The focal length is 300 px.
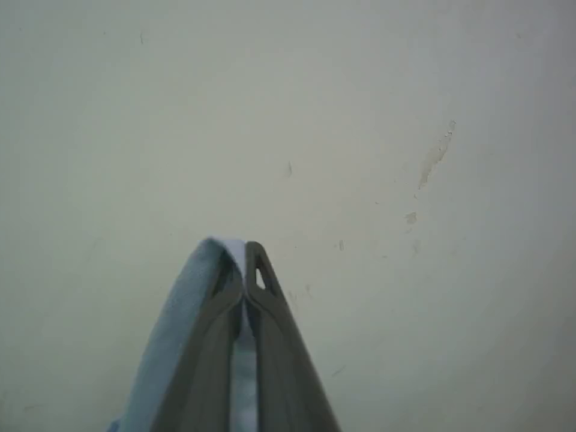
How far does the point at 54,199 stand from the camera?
0.938ft

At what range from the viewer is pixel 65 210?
292 mm

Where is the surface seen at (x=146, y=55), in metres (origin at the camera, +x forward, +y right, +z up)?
(0.273, -0.140, 0.159)

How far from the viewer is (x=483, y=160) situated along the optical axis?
41.8 centimetres

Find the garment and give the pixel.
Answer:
(183, 318)

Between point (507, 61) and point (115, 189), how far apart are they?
0.497 metres

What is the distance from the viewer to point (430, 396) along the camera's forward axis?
51.7 centimetres

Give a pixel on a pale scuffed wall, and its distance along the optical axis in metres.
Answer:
[411,150], 0.384 metres

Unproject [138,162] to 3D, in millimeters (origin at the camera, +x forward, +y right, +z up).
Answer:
(299, -159, 57)

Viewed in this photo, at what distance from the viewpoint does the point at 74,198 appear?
0.291 metres

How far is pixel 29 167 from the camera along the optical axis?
0.271 m

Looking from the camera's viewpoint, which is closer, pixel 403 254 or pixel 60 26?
pixel 60 26

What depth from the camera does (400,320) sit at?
0.453 m

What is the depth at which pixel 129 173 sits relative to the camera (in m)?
0.300

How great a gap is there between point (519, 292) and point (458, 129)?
11.91 inches

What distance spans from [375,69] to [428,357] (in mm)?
431

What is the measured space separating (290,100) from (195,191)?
0.476 ft

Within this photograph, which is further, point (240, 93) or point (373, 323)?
point (373, 323)

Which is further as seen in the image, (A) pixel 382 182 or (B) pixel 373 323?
(B) pixel 373 323
